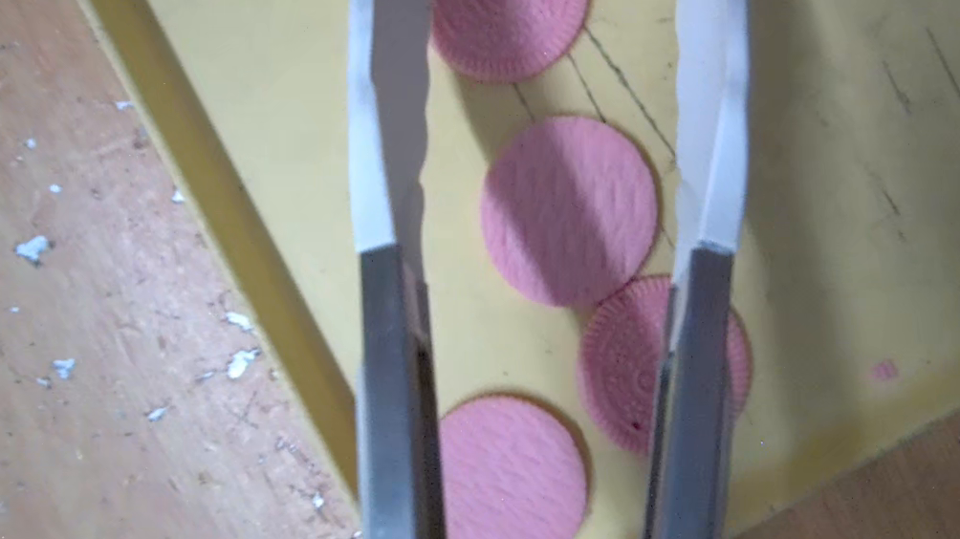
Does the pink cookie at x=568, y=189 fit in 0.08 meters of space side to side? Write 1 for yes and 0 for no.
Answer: 1
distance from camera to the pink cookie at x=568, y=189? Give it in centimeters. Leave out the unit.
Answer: 15.8
